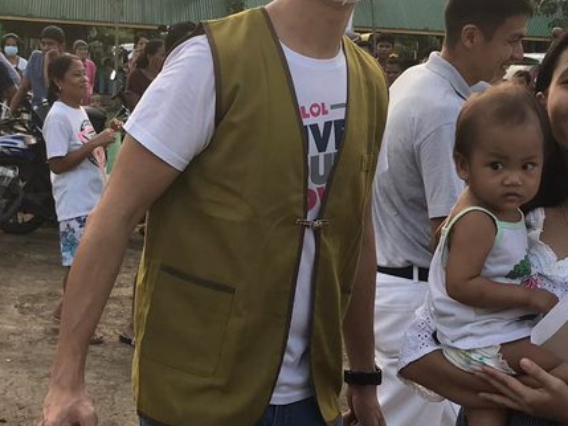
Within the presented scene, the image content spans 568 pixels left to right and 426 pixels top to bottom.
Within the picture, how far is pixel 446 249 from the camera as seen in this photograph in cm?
205

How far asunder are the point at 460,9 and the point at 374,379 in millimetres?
1371

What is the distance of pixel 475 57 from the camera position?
325cm

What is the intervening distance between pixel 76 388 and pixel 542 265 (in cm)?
89

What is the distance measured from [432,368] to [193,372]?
19.5 inches

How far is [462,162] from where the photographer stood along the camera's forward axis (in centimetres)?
210

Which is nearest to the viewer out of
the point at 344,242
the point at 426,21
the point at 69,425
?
the point at 69,425

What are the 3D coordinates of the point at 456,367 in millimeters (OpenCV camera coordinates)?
(332, 298, 2052)

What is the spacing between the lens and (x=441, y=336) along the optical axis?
2079 mm

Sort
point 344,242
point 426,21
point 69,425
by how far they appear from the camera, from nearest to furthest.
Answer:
point 69,425 → point 344,242 → point 426,21

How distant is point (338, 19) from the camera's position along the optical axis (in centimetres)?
203

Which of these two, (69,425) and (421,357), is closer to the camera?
(69,425)

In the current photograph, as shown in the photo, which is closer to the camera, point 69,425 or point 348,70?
point 69,425

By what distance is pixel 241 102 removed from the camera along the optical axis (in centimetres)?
186

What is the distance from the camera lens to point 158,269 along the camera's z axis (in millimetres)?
1908

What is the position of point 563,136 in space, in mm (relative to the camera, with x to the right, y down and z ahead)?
(533, -146, 2028)

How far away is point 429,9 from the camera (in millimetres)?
29816

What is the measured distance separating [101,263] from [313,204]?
42cm

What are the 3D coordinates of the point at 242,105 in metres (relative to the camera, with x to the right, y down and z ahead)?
(-0.07, -0.19, 1.86)

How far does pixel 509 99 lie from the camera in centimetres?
203

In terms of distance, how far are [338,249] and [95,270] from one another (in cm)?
49

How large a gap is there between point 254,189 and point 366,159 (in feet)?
0.98
